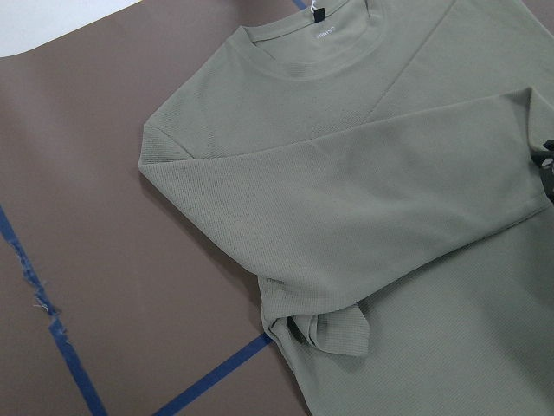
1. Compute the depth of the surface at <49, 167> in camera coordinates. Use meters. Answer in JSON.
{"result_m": 0.390}
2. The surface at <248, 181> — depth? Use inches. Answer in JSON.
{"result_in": 15.6}
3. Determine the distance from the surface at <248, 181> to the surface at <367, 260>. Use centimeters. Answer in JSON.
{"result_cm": 13.5}
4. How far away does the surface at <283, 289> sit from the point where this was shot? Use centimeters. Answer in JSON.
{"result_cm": 34.6}
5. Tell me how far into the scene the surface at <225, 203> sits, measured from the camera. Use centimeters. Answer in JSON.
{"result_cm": 38.3}
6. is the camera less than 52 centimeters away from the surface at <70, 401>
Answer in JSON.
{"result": true}
